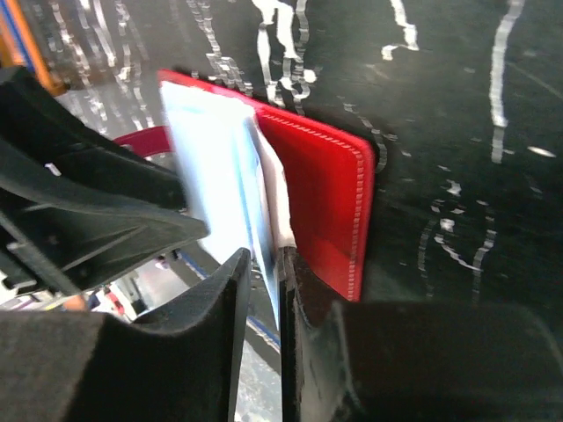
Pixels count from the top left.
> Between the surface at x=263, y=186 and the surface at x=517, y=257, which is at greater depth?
surface at x=263, y=186
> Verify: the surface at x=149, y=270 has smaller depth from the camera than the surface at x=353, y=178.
No
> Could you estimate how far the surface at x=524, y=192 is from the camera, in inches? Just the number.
3.6
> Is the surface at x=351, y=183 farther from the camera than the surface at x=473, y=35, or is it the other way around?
surface at x=351, y=183
